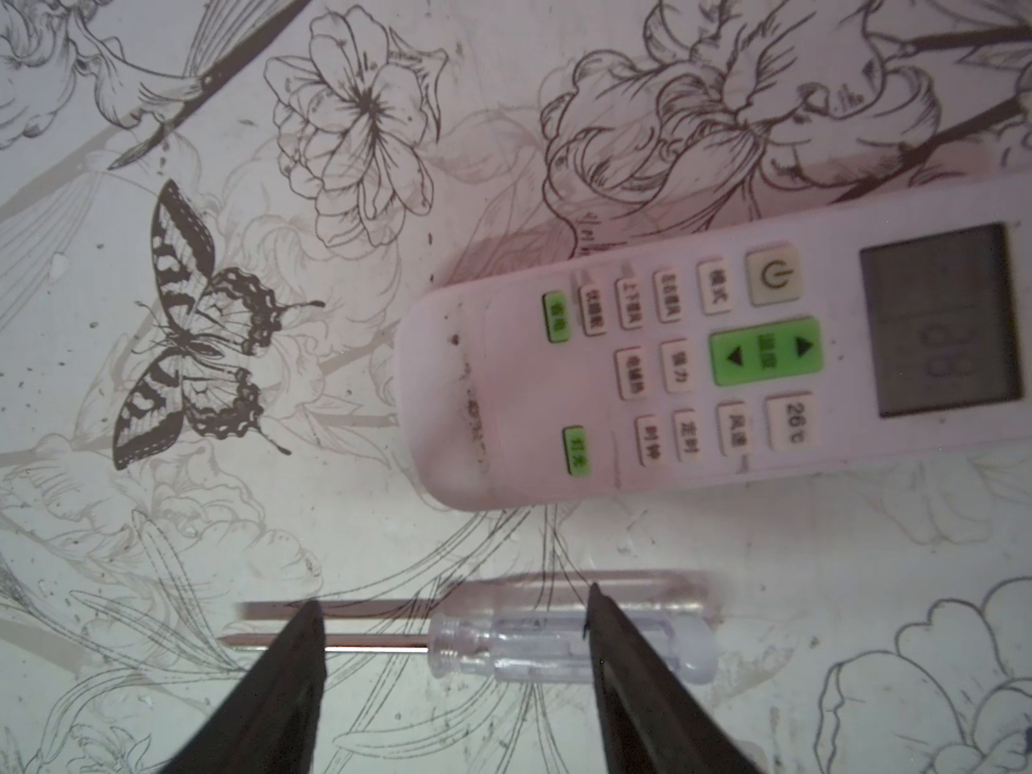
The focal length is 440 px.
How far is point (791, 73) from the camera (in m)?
0.108
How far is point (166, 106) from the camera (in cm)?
13.9
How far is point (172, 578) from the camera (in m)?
0.151
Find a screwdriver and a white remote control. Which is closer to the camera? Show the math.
Screwdriver: pixel (515, 646), depth ≈ 13.1 cm
White remote control: pixel (872, 329), depth ≈ 9.3 cm
Compare the depths: 9.3 < 13.1
Answer: white remote control
